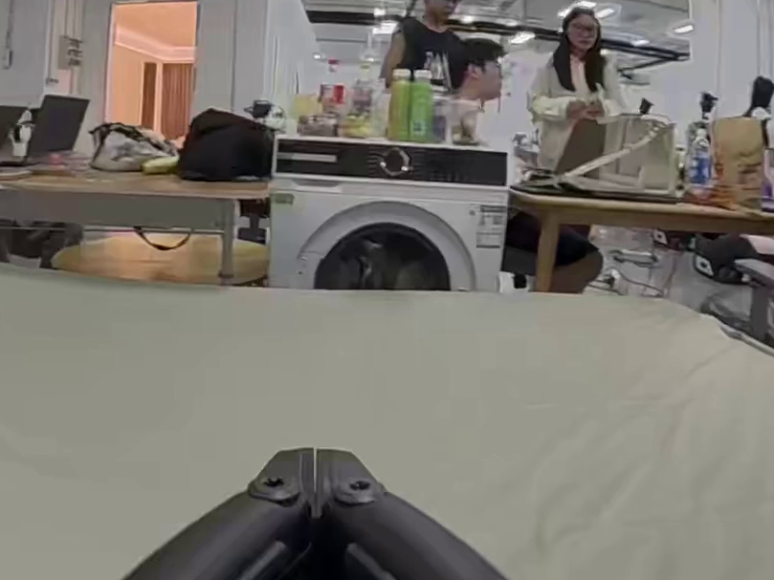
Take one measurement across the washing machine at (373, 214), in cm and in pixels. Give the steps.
Actual span: about 57.6 cm
Endpoints: (271, 210), (504, 220)
Span in the image = sqrt((504 - 271)^2 + (220 - 210)^2) = 233 px
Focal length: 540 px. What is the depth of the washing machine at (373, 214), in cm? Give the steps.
Depth = focal length * actual span / span in the image = 540 * 57.6 / 233 = 133.5 cm
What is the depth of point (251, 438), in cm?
48.2
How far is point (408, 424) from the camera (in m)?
0.52
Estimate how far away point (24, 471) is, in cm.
38.0
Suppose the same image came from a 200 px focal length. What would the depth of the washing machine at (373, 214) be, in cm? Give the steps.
Depth = focal length * actual span / span in the image = 200 * 57.6 / 233 = 49.4 cm
